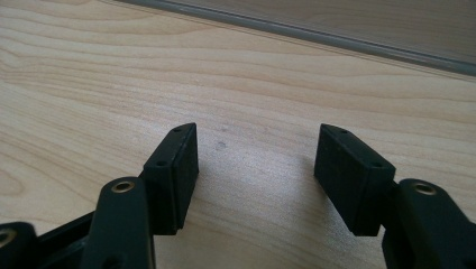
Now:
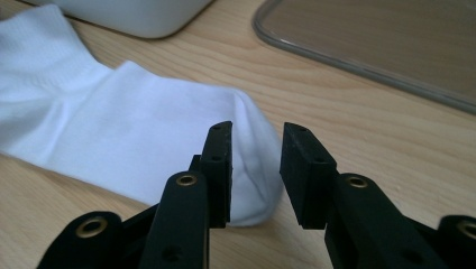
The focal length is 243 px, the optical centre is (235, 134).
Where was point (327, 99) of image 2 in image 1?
[161, 47]
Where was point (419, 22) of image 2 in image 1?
out of view
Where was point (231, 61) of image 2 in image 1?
[53, 20]
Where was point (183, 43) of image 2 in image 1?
out of view
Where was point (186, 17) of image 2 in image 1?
out of view
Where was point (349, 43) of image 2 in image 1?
out of view
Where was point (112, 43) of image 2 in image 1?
out of view
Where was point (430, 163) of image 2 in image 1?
[263, 95]
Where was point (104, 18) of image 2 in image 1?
out of view
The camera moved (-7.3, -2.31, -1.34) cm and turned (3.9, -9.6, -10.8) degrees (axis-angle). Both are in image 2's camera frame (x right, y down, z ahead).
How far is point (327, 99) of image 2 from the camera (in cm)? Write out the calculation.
Match in image 1: (161, 47)
Lens distortion: small
Without the rotation = (161, 47) rotated by (-3.9, 9.6, 10.8) degrees = (220, 60)
Parallax in x = 220 - 327 = -107 px
Pixels from centre = 220 - 235 = -15 px
Depth = (focal length * move right - pixels from centre * move ahead) / parallax = (243 * (-7.3) - (-15) * (-1.34)) / (-107) = (-1773.9 - 20.1) / (-107) = -1794 / (-107) = 16.8 cm
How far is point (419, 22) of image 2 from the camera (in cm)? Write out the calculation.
Match in image 1: out of view, so can't triangulate
Estimated depth: about 20.6 cm
